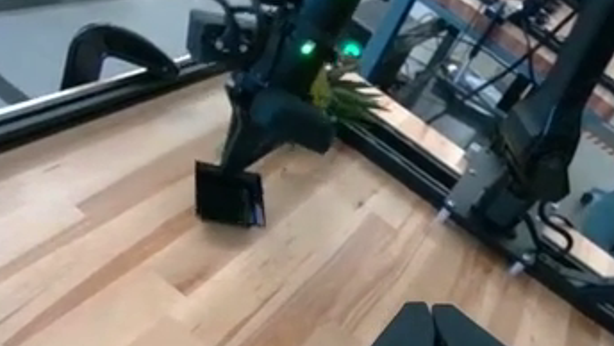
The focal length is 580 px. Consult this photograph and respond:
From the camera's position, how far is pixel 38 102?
0.52m

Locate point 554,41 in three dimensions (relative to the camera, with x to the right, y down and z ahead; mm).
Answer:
(706, -374, 1611)

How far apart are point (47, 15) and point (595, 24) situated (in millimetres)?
2247

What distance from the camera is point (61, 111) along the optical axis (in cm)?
53.0

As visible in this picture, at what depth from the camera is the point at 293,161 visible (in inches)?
25.27

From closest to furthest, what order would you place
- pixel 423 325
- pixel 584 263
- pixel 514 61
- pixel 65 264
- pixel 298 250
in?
1. pixel 423 325
2. pixel 65 264
3. pixel 298 250
4. pixel 584 263
5. pixel 514 61

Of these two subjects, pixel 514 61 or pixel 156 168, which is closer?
pixel 156 168

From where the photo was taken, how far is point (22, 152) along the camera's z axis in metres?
0.50

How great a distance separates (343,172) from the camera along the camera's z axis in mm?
667

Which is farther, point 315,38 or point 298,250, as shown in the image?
point 298,250

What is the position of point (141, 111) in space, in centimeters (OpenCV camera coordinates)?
(-15.8, -5.8, 59.9)

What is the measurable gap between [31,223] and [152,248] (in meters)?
0.08

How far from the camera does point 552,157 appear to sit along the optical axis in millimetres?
598

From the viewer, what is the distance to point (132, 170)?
0.53m

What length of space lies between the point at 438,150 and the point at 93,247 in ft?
1.62

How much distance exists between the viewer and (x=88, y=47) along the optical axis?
610mm

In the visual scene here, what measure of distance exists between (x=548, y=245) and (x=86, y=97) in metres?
0.54

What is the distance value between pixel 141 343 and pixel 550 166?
0.44m

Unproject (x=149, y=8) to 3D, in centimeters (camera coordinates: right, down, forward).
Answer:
(-67.8, -71.5, 274.1)

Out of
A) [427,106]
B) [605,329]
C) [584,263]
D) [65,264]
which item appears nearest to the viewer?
[65,264]

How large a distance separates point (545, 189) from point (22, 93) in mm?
1766

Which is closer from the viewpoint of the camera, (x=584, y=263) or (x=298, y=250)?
(x=298, y=250)

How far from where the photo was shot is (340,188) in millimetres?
638
